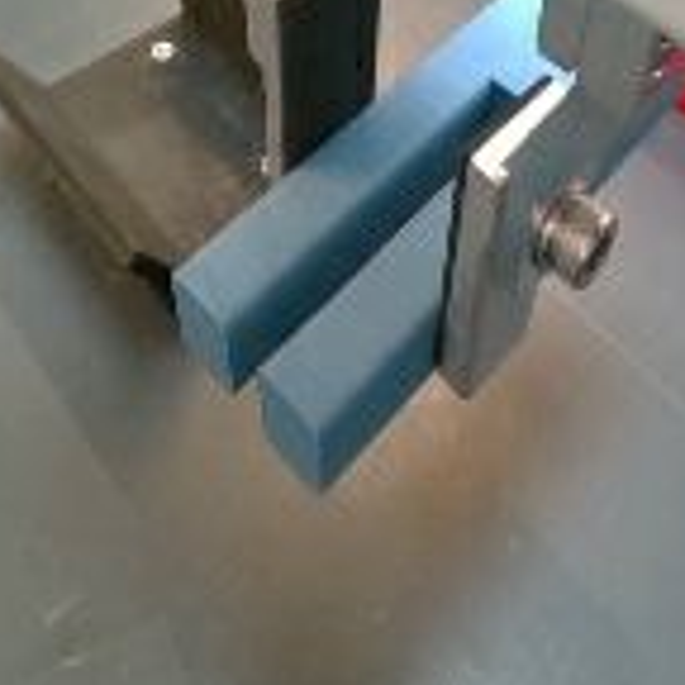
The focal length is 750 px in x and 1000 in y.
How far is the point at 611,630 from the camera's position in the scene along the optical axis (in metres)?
0.21

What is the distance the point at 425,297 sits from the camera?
0.425ft

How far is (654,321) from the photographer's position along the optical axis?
274 millimetres

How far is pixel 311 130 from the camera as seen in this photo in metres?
0.15

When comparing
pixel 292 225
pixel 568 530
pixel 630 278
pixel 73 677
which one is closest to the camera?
pixel 292 225

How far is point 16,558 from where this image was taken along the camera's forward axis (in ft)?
0.71

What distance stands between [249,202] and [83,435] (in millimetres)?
93

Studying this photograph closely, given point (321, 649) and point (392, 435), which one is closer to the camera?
point (321, 649)

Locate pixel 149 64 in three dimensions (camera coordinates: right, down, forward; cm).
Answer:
(-8.4, -9.0, 32.9)

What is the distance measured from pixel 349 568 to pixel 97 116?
0.18 m

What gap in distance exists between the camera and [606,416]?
251mm

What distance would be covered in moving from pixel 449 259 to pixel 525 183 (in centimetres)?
1.7

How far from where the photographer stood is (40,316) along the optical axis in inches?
10.40

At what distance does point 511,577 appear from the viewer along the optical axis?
0.22 m

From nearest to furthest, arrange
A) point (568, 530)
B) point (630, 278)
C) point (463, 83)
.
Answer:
point (463, 83) < point (568, 530) < point (630, 278)

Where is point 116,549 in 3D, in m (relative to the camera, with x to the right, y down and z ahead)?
(-0.067, 0.046, 0.218)

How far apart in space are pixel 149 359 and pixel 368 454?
0.08 m

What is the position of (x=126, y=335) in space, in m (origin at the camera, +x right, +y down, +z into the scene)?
(-0.075, -0.002, 0.261)

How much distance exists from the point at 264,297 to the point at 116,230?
119 millimetres

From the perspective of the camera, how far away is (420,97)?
0.16 meters

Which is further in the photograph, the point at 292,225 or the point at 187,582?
the point at 187,582

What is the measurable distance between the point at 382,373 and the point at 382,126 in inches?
1.82
